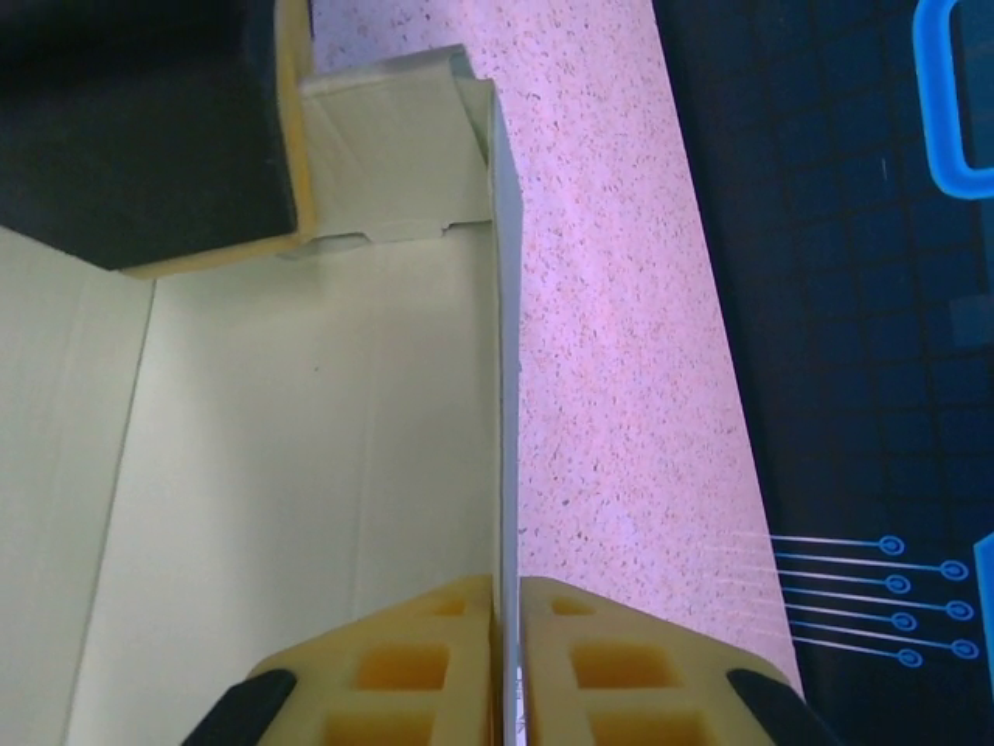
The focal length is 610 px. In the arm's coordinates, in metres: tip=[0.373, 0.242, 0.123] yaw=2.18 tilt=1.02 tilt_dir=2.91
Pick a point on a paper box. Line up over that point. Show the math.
Paper box: pixel (257, 451)
Going straight down, the gripper lands at: (321, 571)
Gap right in the picture ≈ -0.006 m
Gap up in the picture ≈ 0.025 m
Picture right, in the arm's axes = (cos(yaw), sin(yaw)) = (cos(2.18), sin(2.18)) = (-0.572, 0.820)
Picture up, in the arm's axes = (-sin(yaw), cos(yaw)) = (-0.820, -0.572)
Move = gap right × picture right + gap up × picture up = -0.006 × (-0.572, 0.820) + 0.025 × (-0.820, -0.572) = (-0.017, -0.019) m
Goal = tip + move = (0.373, 0.242) + (-0.017, -0.019) = (0.356, 0.223) m
Length of the move = √((-0.017)² + (-0.019)²) = 0.025 m
Already lined up (within 0.02 m)? 0.025 ≥ 0.02, so no
